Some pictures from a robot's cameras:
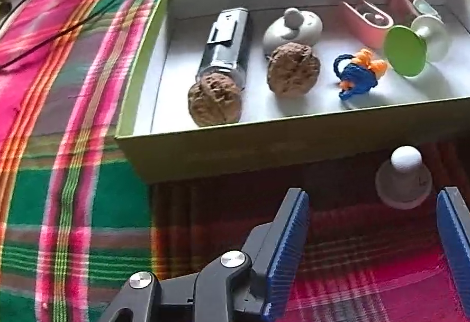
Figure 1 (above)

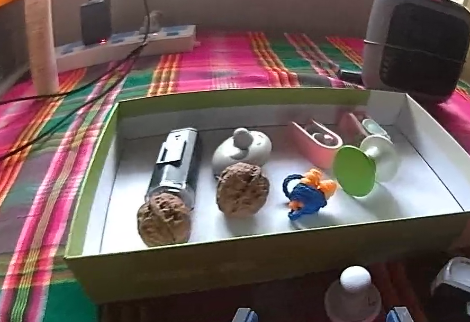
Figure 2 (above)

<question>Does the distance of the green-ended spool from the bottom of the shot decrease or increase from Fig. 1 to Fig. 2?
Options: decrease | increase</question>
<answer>decrease</answer>
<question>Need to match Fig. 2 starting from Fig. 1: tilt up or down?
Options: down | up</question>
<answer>up</answer>
